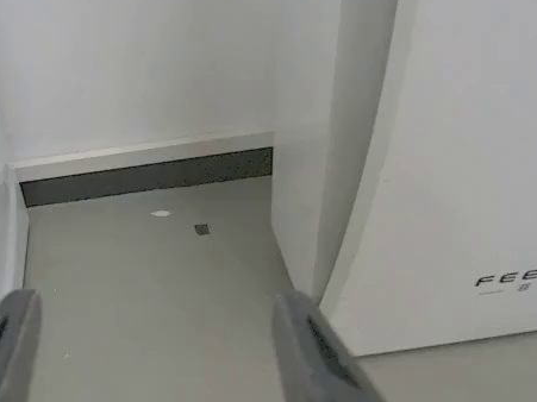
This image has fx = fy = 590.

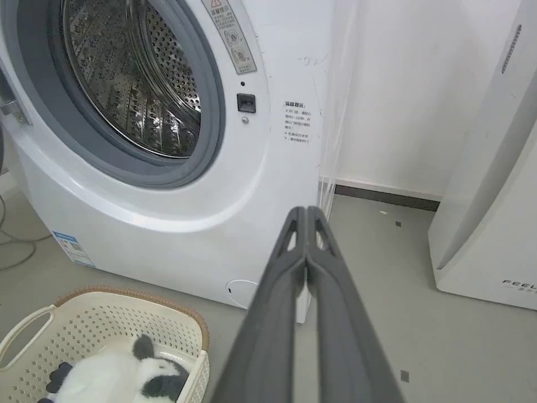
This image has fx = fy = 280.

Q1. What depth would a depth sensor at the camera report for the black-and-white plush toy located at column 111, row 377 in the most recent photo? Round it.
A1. 44 centimetres.

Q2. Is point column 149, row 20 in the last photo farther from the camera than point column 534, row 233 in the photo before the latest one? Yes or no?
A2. Yes.

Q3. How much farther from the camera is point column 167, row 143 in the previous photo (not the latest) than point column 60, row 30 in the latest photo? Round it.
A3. 31 centimetres.

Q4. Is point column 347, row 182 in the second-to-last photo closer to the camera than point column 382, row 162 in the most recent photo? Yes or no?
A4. Yes.

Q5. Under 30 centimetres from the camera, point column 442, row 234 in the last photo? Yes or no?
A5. No.

